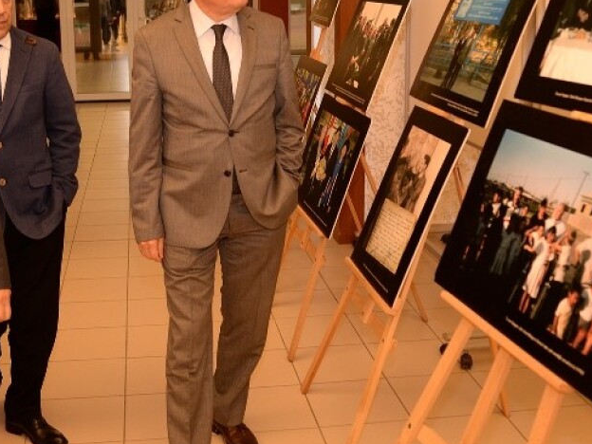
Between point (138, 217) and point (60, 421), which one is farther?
point (60, 421)

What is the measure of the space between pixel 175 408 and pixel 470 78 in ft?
4.99

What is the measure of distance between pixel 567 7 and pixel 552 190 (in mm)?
515

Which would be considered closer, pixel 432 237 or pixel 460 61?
pixel 460 61

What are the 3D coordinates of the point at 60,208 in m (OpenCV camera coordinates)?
(-0.87, -0.05, 3.17)

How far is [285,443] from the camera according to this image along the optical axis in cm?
346

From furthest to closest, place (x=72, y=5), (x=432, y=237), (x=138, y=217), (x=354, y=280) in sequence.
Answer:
(x=72, y=5)
(x=432, y=237)
(x=354, y=280)
(x=138, y=217)

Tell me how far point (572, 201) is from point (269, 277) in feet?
4.32

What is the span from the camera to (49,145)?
3227 millimetres

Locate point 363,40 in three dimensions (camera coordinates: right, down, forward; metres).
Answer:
(0.32, -0.87, 4.10)

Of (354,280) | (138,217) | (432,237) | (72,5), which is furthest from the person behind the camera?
(72,5)

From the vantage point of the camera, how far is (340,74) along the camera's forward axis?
425 cm

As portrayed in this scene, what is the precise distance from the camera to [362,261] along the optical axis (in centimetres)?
329

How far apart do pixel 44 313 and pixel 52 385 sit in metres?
0.76

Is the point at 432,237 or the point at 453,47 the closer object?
the point at 453,47

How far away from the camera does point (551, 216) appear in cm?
214

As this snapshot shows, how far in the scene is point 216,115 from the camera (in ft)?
9.31

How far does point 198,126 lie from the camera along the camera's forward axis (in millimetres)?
2841

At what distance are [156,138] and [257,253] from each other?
21.7 inches

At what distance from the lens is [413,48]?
17.0 feet

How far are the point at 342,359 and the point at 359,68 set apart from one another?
1388 millimetres

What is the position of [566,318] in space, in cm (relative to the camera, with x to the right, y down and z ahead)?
(62, 22, 204)

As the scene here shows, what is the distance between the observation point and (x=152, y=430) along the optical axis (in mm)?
3556
